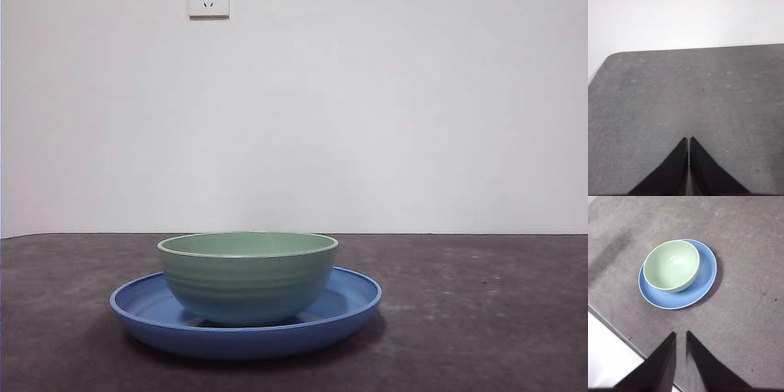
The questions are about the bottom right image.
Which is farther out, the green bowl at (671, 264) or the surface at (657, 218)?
The surface at (657, 218).
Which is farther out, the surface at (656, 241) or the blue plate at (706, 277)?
The surface at (656, 241).
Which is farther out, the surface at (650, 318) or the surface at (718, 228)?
The surface at (718, 228).
